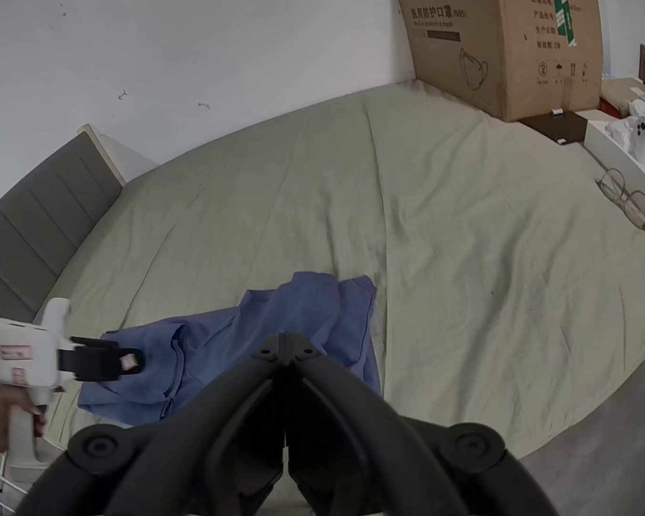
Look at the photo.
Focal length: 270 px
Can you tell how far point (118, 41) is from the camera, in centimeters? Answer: 62.4 centimeters
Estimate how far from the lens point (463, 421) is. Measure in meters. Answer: 0.218 meters
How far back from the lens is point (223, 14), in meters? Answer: 0.677 meters
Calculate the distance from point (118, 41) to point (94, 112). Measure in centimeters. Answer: 36.8 centimeters
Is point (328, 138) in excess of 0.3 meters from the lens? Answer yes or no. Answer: yes
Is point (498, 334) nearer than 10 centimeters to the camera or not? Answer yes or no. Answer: no
